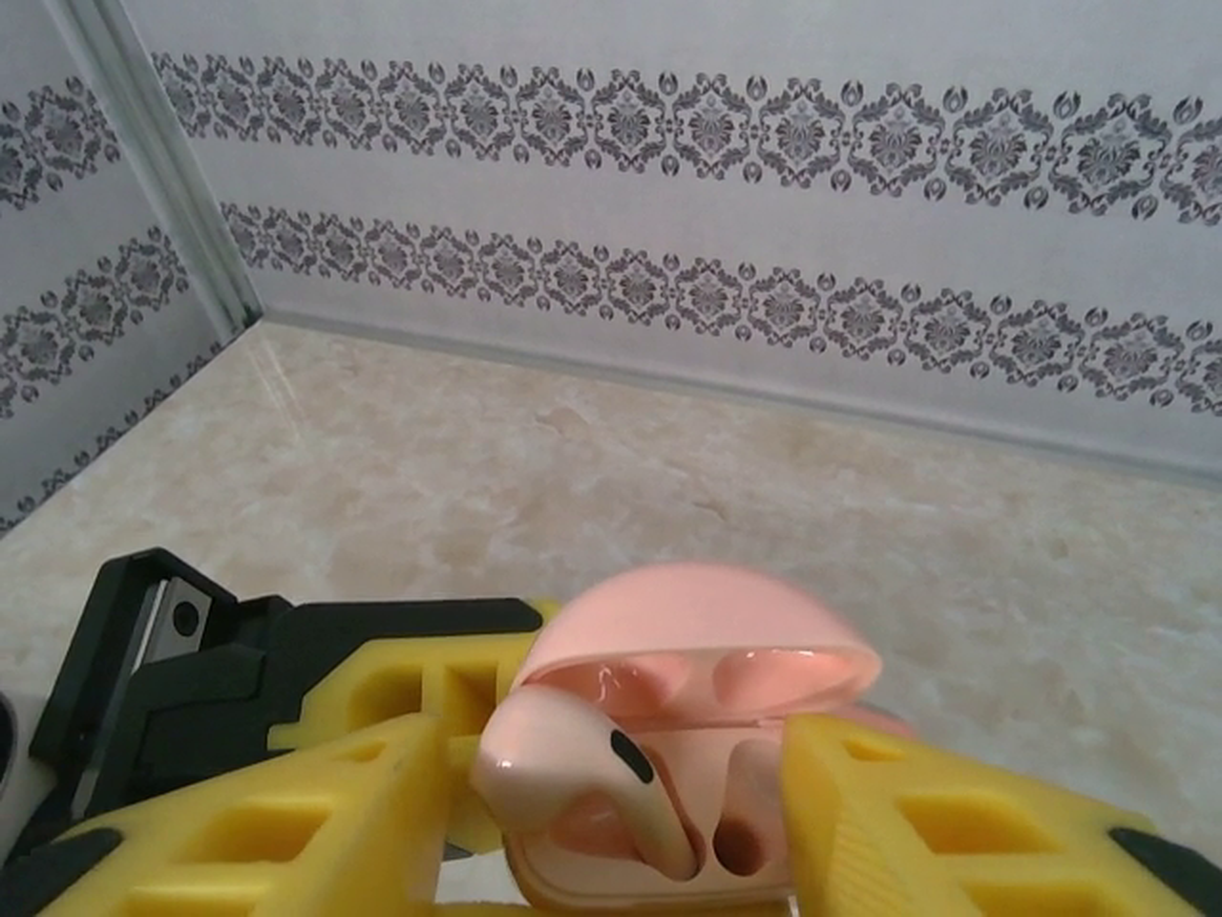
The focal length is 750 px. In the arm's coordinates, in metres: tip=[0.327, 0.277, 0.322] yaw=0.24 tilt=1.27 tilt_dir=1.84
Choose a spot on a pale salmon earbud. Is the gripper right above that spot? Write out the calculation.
Pale salmon earbud: pixel (573, 765)
Where the gripper would land: (616, 750)
Gap right in the image ≈ -0.004 m
Gap up in the image ≈ -0.007 m
Image right, in the arm's axes = (cos(yaw), sin(yaw)) = (cos(0.24), sin(0.24)) = (0.971, 0.238)
Image up, in the arm's axes = (-sin(yaw), cos(yaw)) = (-0.238, 0.971)
Move = gap right × image right + gap up × image up = -0.004 × (0.971, 0.238) + (-0.007) × (-0.238, 0.971) = (-0.002, -0.008) m
Target = tip + move = (0.327, 0.277) + (-0.002, -0.008) = (0.325, 0.269) m
Distance to move = √((-0.002)² + (-0.008)²) = 0.008 m
Lined up (within 0.02 m)? 0.008 < 0.02, so yes
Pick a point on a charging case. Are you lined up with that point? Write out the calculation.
Charging case: pixel (697, 640)
Where the gripper would land: (616, 750)
Gap right in the image ≈ 0.010 m
Gap up in the image ≈ 0.005 m
Image right, in the arm's axes = (cos(yaw), sin(yaw)) = (cos(0.24), sin(0.24)) = (0.971, 0.238)
Image up, in the arm's axes = (-sin(yaw), cos(yaw)) = (-0.238, 0.971)
Move = gap right × image right + gap up × image up = 0.010 × (0.971, 0.238) + 0.005 × (-0.238, 0.971) = (0.009, 0.007) m
Target = tip + move = (0.327, 0.277) + (0.009, 0.007) = (0.336, 0.284) m
Distance to move = √(0.009² + 0.007²) = 0.011 m
Lined up (within 0.02 m)? 0.011 < 0.02, so yes
